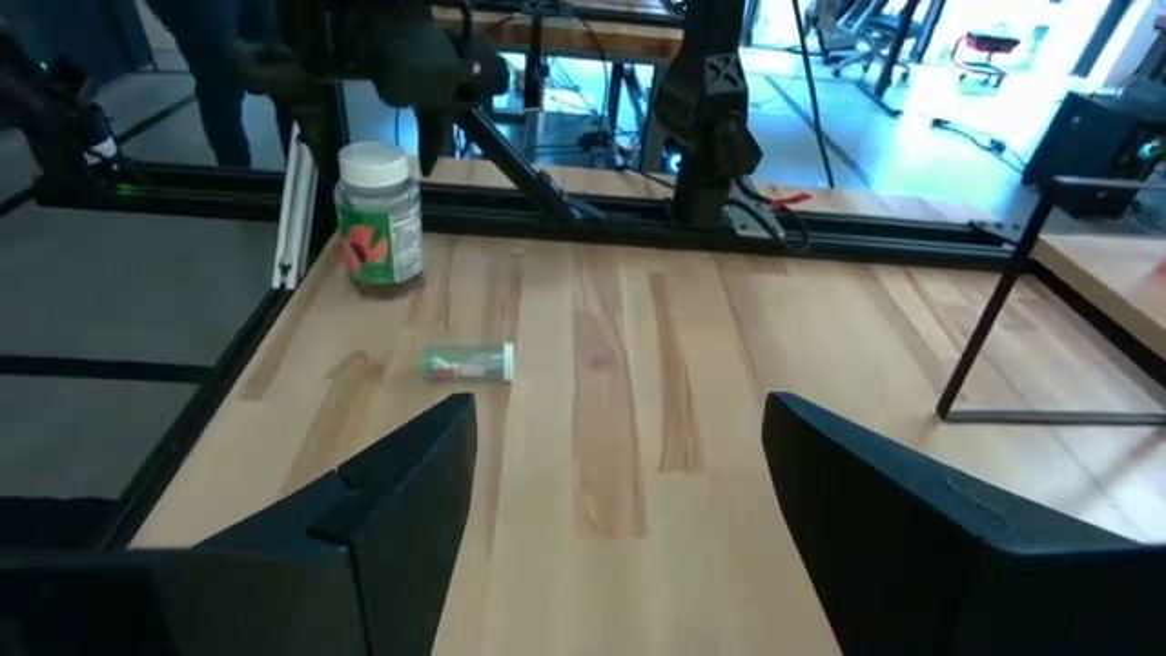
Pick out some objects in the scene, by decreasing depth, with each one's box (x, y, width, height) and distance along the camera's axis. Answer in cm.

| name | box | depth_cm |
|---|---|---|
| office chair | [951, 31, 69, 56] | 412.8 |
| black electronic box | [1022, 93, 144, 126] | 267.1 |
| clear plastic jar | [333, 142, 91, 153] | 43.9 |
| small clear plastic tube | [423, 343, 93, 40] | 41.6 |

